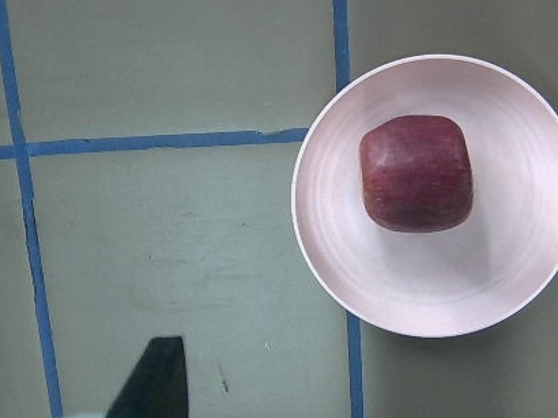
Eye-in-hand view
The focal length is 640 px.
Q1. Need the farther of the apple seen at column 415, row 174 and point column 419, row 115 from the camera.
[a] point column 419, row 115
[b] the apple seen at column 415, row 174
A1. [a] point column 419, row 115

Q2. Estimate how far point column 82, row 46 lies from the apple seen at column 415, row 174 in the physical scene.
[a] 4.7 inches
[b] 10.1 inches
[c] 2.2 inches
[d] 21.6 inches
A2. [b] 10.1 inches

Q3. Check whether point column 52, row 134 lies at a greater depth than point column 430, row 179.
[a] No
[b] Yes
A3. [b] Yes

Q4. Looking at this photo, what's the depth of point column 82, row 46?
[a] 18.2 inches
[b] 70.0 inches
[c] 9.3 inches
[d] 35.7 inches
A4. [a] 18.2 inches

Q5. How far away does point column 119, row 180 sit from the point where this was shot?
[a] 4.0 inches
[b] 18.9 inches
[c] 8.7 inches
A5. [b] 18.9 inches

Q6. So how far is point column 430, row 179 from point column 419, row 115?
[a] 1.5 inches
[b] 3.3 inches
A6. [b] 3.3 inches

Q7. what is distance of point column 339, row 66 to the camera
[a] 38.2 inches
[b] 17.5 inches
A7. [b] 17.5 inches

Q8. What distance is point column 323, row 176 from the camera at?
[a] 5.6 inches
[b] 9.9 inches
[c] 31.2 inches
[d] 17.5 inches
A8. [d] 17.5 inches

